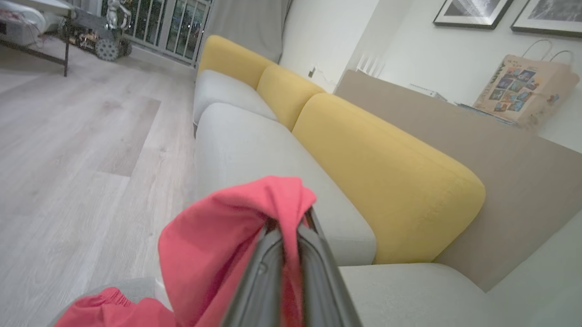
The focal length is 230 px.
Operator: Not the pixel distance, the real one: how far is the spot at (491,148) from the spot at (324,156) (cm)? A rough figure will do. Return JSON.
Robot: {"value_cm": 70}
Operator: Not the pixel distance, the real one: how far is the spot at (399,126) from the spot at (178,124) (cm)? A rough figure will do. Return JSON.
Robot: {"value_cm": 152}
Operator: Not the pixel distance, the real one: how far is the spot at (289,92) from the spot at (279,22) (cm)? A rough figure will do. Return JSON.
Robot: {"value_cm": 185}
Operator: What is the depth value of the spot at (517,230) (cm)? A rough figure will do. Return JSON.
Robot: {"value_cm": 73}
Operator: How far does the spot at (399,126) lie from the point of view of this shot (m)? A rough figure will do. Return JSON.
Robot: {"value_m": 1.26}
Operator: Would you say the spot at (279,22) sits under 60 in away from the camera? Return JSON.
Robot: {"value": false}
